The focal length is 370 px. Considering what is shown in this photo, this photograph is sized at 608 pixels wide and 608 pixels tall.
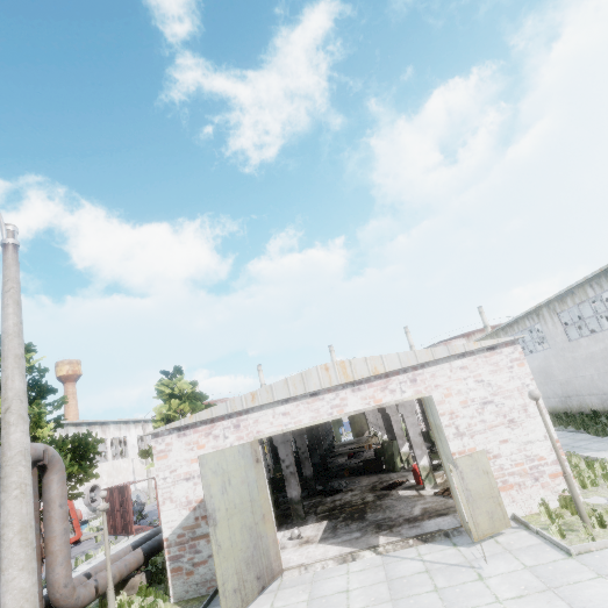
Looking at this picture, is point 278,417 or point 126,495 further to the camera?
point 126,495

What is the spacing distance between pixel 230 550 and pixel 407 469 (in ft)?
49.2

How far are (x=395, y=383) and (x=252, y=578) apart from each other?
269 inches

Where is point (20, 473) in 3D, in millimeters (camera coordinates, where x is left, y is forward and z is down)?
(4463, 5890, 2708)

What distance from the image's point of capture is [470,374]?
1186 cm

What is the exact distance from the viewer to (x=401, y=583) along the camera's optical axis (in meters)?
8.54

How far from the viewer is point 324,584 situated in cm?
955

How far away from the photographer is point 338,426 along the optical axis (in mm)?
58349

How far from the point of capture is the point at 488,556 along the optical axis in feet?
28.6

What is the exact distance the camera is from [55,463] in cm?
1059

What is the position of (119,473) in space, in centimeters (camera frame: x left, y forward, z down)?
(2162, 4354, 2015)

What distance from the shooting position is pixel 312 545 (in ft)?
41.0

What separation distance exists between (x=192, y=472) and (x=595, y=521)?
1120 cm

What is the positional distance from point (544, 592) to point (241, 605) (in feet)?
22.5

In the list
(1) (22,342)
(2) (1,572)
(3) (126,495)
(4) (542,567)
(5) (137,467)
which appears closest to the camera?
(2) (1,572)

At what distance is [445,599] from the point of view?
24.2 ft

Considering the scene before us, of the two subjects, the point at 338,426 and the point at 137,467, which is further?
the point at 338,426

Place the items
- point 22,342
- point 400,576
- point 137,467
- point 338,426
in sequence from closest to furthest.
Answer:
point 22,342, point 400,576, point 137,467, point 338,426

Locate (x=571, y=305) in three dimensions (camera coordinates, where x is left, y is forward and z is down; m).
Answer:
(-17.32, 23.63, 0.19)

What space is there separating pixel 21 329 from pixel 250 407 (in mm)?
6995

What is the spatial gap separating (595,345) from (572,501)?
655 inches

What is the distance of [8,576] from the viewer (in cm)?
537

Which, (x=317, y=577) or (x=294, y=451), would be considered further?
(x=294, y=451)
